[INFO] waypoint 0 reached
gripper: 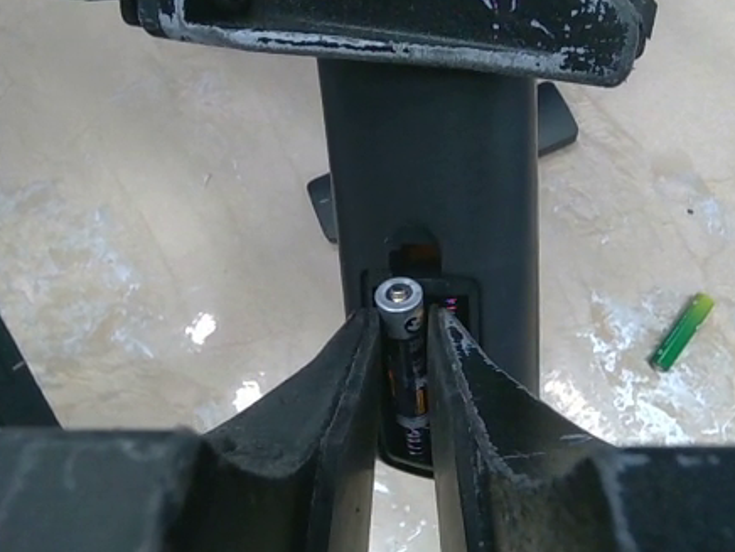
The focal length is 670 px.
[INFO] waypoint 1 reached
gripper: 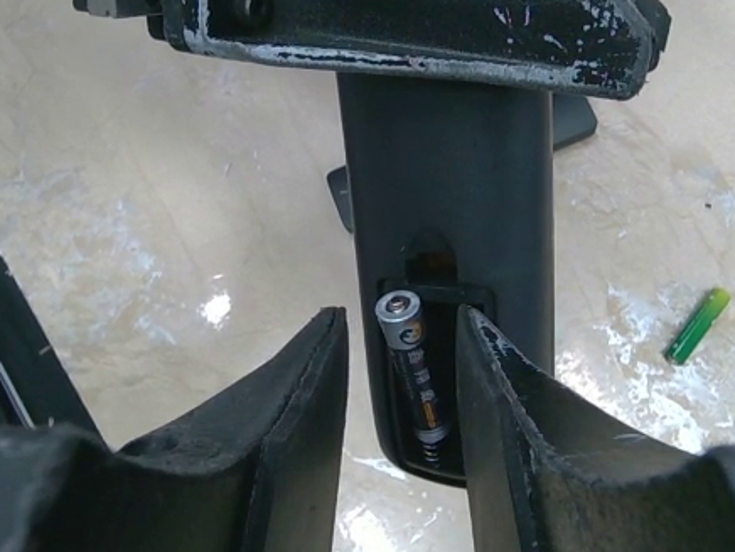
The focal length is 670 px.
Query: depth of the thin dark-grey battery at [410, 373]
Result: 15.2 cm
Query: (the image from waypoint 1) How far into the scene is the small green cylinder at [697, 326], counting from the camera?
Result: 32.0 cm
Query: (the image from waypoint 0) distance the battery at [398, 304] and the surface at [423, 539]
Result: 22.6 cm
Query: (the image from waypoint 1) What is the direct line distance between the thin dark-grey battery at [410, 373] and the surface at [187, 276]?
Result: 26.4 cm
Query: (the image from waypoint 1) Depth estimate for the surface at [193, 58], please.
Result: 42.1 cm
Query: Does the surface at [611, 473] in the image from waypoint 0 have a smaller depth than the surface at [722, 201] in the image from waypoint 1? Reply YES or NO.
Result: YES
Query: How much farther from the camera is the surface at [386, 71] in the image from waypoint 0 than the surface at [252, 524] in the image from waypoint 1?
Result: 6.1 cm
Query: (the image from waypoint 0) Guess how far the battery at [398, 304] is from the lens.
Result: 13.8 cm
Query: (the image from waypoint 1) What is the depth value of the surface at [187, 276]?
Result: 39.0 cm
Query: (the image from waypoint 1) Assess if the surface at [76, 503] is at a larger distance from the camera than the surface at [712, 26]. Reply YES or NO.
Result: NO
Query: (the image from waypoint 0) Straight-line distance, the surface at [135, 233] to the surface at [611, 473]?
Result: 39.3 cm
